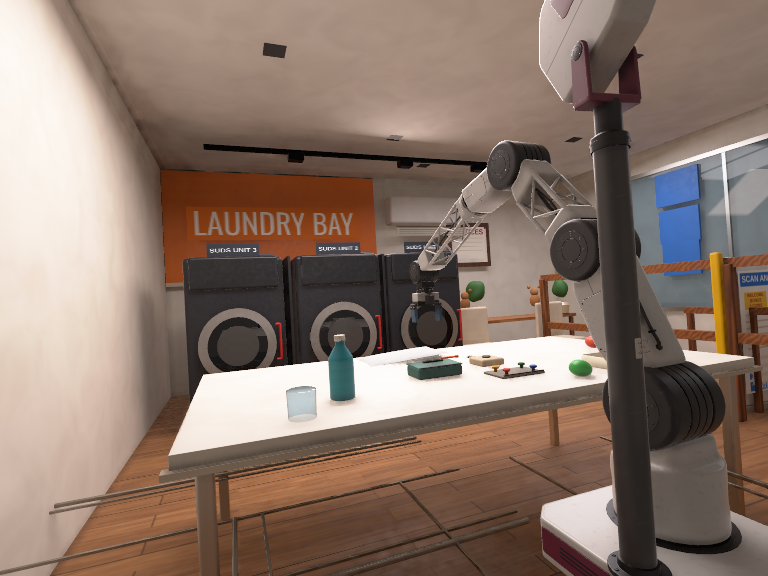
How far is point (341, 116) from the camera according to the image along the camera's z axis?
420.2 cm

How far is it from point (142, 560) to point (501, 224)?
21.789 ft

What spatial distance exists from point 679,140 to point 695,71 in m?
2.009

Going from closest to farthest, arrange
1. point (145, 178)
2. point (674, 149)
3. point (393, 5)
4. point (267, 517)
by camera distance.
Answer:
point (267, 517) → point (393, 5) → point (145, 178) → point (674, 149)

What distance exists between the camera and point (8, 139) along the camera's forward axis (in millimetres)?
1685

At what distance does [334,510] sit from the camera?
2.265 meters

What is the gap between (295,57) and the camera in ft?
10.283

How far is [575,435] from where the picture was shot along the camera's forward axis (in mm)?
3175

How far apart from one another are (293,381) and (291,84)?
2.708 metres

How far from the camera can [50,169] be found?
207.1cm

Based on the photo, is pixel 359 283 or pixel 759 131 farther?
pixel 759 131

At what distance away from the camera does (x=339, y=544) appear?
1950mm

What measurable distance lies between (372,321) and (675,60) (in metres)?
3.515

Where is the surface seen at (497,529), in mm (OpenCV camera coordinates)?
(418, 890, 1524)

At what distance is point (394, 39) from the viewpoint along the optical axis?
2984 mm

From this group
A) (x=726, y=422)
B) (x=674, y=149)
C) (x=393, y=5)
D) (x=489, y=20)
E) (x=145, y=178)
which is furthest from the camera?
(x=674, y=149)

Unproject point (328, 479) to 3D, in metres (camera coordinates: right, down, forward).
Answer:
(-0.357, 1.231, 2.657)

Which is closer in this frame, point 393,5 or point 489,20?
point 393,5

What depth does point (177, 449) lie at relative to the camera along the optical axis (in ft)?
3.647

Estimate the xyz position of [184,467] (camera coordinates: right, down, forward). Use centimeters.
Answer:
(-52.2, 46.9, 108.1)

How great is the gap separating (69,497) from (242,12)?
2.937m

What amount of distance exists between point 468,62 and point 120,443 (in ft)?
13.001
